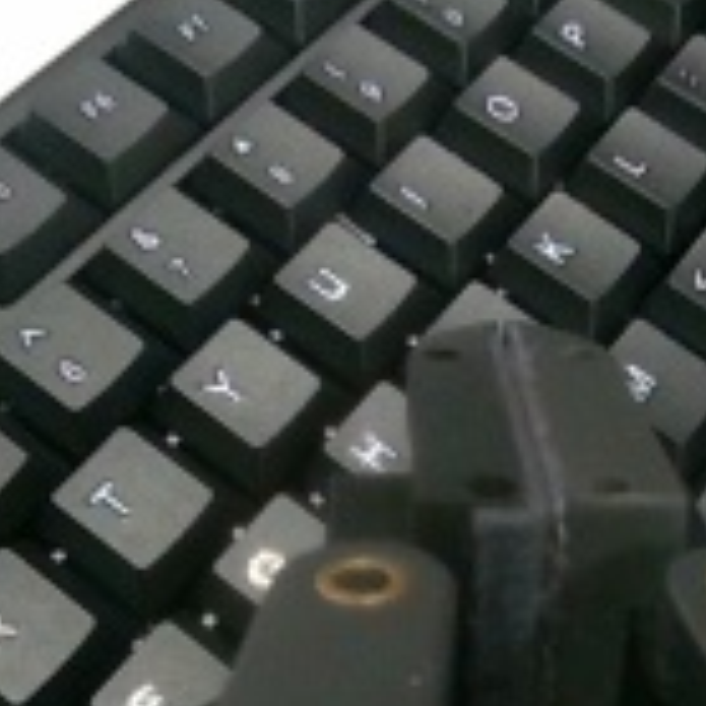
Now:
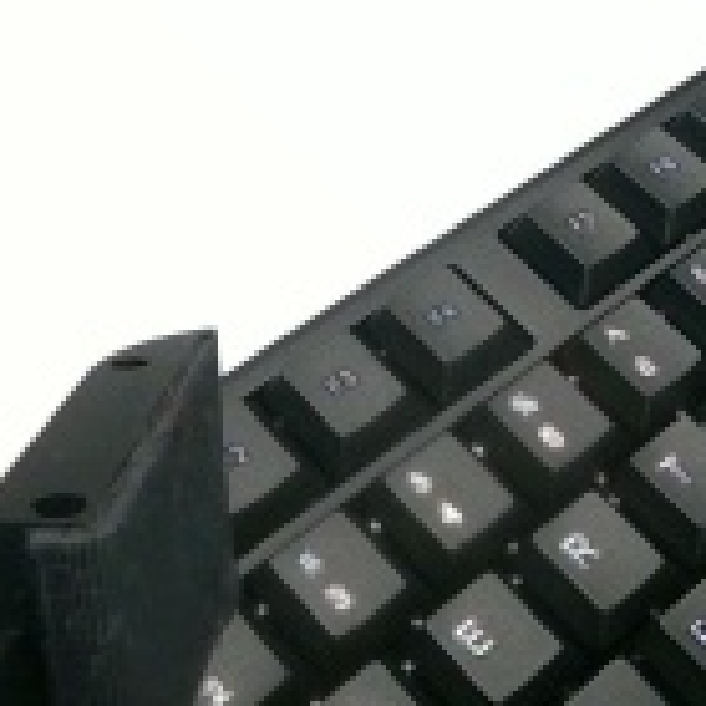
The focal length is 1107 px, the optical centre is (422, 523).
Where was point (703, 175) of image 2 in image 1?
[151, 110]
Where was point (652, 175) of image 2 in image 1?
[85, 120]
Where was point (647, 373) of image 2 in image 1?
[75, 379]
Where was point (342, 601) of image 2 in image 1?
out of view
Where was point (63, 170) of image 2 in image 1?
out of view
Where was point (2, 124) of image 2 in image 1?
out of view
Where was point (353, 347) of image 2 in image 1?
out of view
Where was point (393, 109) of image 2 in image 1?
out of view
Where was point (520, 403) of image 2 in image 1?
out of view
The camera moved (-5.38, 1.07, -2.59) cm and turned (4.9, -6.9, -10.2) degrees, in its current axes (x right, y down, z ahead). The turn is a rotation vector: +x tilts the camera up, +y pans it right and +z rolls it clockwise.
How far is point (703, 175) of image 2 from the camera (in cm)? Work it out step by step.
In image 1: (151, 110)
Lens distortion: small
Without the rotation = (151, 110) rotated by (-4.9, 6.9, 10.2) degrees = (359, 193)
Shift in x = 359 - 703 = -344 px
Pixels from centre = 359 - 422 = -63 px
Depth = (focal length × move right - pixels from centre × move ahead) / shift = (1107 × (-5.38) - (-63) × (-2.59)) / (-344) = (-5955.66 - 163.17) / (-344) = -6118.83 / (-344) = 17.8 cm
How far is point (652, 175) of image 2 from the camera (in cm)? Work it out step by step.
In image 1: (85, 120)
Lens distortion: small
Without the rotation = (85, 120) rotated by (-4.9, 6.9, 10.2) degrees = (297, 194)
Shift in x = 297 - 652 = -355 px
Pixels from centre = 297 - 422 = -125 px
Depth = (focal length × move right - pixels from centre × move ahead) / shift = (1107 × (-5.38) - (-125) × (-2.59)) / (-355) = (-5955.66 - 323.75) / (-355) = -6279.41 / (-355) = 17.7 cm
